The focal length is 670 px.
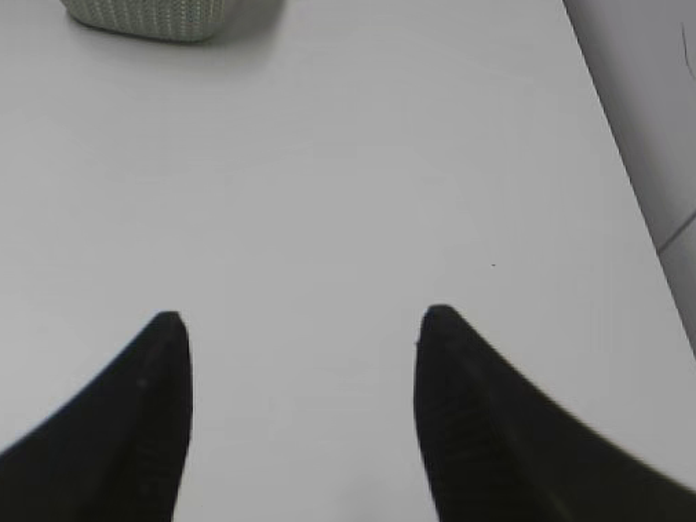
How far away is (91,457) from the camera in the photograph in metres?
0.07

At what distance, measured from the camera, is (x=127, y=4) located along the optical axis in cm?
45.1

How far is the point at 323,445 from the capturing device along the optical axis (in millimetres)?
341

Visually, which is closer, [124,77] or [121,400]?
[121,400]

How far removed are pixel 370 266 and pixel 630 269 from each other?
0.17 meters

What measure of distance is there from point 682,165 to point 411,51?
0.682 ft

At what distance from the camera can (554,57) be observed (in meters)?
0.54

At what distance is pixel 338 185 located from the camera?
43.4 centimetres

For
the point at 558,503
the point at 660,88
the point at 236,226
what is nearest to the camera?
the point at 558,503

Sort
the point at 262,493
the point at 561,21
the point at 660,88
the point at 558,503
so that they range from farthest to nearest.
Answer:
1. the point at 561,21
2. the point at 660,88
3. the point at 262,493
4. the point at 558,503

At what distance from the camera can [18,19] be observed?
47.3cm

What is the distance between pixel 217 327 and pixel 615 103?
360mm

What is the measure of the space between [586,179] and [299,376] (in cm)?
24.9

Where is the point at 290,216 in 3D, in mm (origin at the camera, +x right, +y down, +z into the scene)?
(-36, -27, 414)

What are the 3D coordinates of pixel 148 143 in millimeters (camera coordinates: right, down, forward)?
(-129, -76, 428)

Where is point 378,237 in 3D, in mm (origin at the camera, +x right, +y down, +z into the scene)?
(19, -14, 416)

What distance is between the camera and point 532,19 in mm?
566

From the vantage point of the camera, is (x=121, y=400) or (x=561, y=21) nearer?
(x=121, y=400)

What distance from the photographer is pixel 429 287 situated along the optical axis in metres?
0.40

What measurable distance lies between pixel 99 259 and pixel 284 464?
0.15 m

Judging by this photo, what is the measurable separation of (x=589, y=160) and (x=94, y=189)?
33.3 cm

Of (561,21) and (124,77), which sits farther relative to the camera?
(561,21)

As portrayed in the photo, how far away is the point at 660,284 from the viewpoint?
0.43 metres
